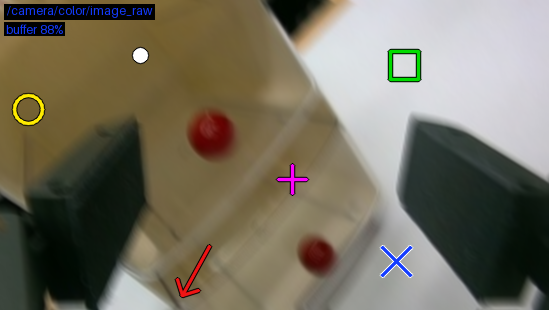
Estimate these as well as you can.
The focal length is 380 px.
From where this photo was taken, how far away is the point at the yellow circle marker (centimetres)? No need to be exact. 25
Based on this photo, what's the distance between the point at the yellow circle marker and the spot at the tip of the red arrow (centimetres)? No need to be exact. 17
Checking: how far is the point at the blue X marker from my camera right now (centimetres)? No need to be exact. 22
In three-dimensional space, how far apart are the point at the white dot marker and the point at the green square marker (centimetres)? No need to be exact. 23
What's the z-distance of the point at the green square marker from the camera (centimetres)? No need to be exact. 36
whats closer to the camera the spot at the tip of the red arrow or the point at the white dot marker spot at the tip of the red arrow
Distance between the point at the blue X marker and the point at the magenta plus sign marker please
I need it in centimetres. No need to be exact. 10
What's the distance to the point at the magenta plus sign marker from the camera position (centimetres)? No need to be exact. 29
